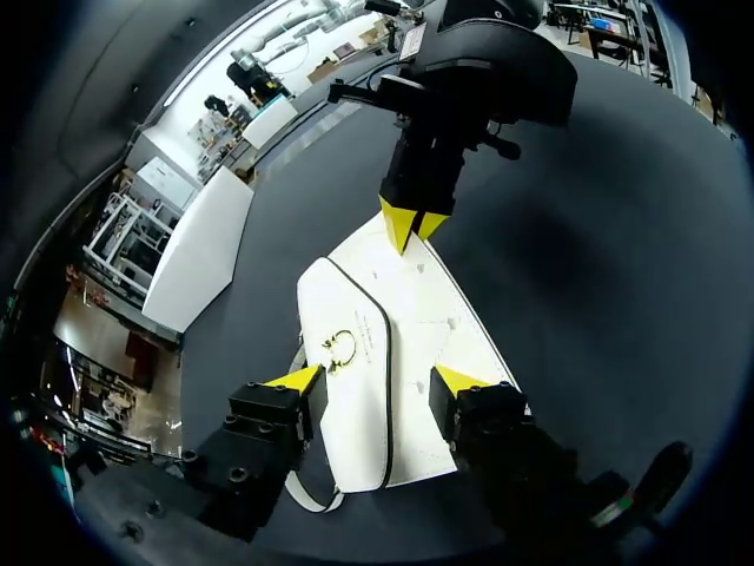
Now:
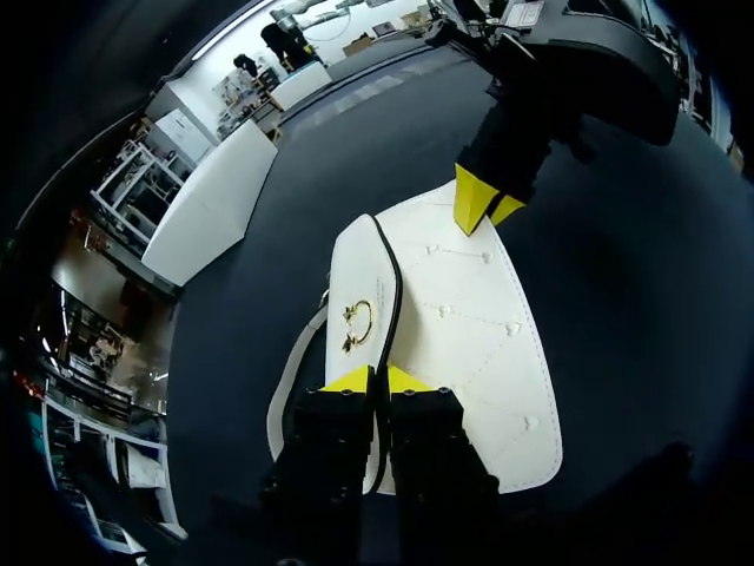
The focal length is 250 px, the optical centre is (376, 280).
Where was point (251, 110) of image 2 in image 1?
[228, 150]
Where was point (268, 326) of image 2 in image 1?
[261, 358]
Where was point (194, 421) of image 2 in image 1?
hidden
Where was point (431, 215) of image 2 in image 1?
[371, 244]
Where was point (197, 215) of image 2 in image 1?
[187, 265]
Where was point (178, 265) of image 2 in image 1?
[176, 313]
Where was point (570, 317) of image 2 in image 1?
[525, 311]
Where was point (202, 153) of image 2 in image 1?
[186, 199]
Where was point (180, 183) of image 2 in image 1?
[169, 231]
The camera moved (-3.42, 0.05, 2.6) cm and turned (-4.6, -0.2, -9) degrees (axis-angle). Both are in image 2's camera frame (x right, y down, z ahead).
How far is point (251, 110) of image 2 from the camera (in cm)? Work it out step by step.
Match in image 1: (228, 150)
Lens distortion: too large to triangulate
Depth by eye ~ 361.7 cm
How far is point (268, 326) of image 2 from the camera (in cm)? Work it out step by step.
Match in image 1: (261, 358)
Lens distortion: too large to triangulate
Depth by eye ~ 28.4 cm
